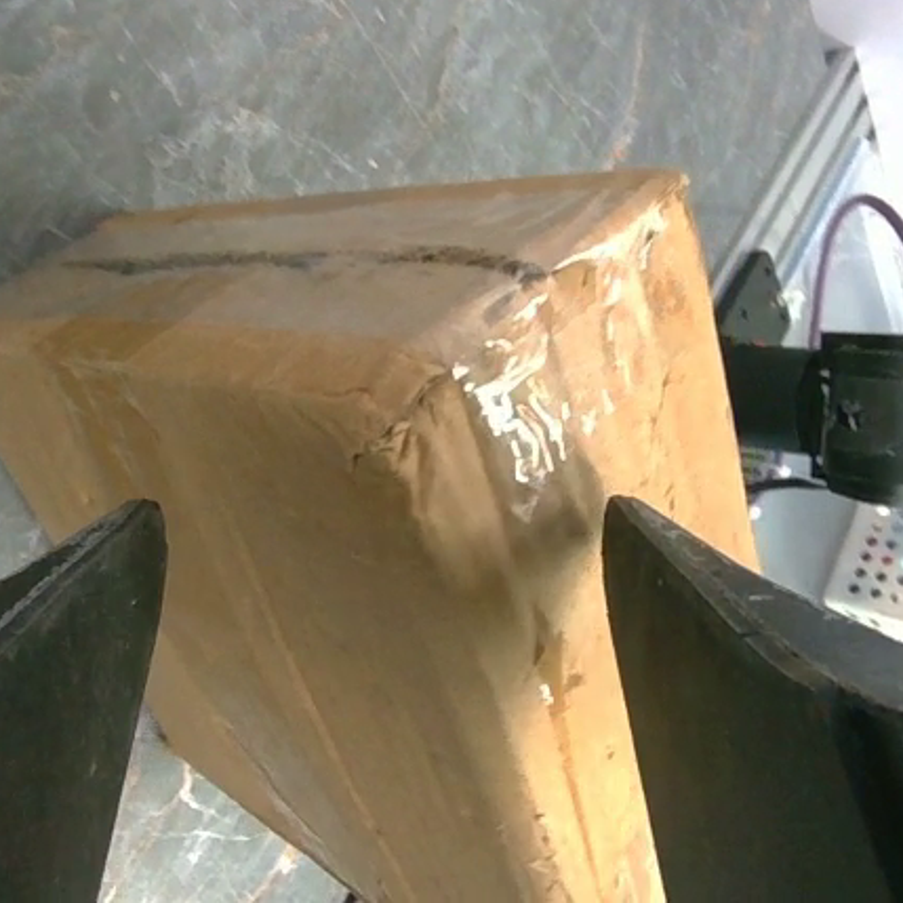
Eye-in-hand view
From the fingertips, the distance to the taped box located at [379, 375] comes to 3.7 cm.
